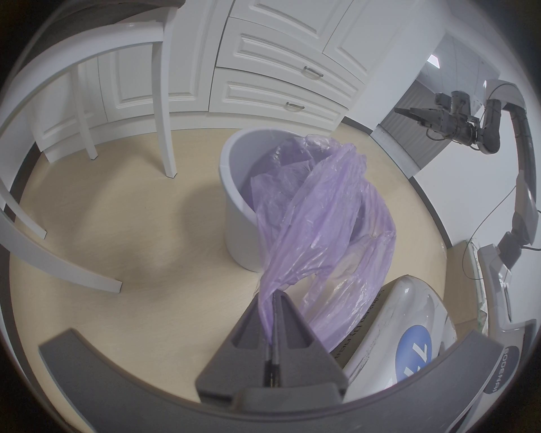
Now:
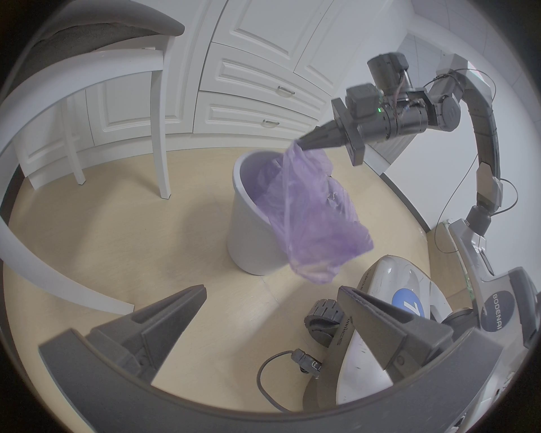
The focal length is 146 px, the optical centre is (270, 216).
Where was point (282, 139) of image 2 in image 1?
[306, 125]
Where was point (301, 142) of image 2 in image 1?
moved
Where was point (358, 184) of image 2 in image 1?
[384, 184]
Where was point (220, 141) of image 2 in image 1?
[238, 122]
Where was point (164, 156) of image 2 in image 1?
[168, 133]
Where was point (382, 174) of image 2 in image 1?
[411, 178]
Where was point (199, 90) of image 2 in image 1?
[216, 67]
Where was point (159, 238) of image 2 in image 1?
[157, 218]
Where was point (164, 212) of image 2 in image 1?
[167, 192]
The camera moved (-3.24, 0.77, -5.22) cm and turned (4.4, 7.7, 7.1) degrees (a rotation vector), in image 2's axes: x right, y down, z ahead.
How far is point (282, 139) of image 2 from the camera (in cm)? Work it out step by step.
In image 1: (306, 125)
Lens distortion: too large to triangulate
Estimated depth ≈ 86.1 cm
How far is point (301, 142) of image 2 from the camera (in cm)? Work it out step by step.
In image 1: it moved, so can't triangulate
Estimated depth ≈ 21.3 cm
